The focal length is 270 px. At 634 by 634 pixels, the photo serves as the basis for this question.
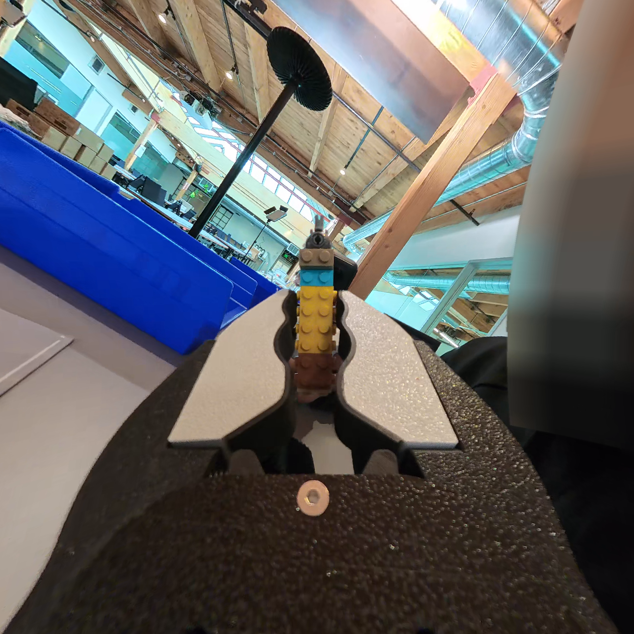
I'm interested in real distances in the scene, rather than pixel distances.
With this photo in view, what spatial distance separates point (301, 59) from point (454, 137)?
1090 millimetres

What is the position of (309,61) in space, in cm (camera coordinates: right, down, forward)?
(-3.6, -123.0, 128.1)

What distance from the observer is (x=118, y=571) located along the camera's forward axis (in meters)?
0.040

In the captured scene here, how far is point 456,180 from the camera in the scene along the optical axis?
2445 millimetres

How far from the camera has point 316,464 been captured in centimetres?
27.8

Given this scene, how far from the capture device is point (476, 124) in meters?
1.757

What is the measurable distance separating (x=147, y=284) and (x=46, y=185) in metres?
0.126

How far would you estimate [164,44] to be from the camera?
466.6 cm

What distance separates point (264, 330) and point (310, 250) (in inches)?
1.99

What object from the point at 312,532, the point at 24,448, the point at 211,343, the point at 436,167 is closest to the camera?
the point at 312,532

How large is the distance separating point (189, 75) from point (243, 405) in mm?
6907

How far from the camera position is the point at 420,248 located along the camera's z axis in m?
4.504

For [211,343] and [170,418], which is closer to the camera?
[170,418]

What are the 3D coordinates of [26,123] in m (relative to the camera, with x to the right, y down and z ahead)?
(-1.946, -1.300, 1.782)

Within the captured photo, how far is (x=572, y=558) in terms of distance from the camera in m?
0.045

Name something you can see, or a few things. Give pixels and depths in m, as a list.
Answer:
- partly built lego model (315, 322): 0.127 m

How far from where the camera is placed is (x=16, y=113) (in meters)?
1.847

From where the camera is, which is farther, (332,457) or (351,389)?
(332,457)
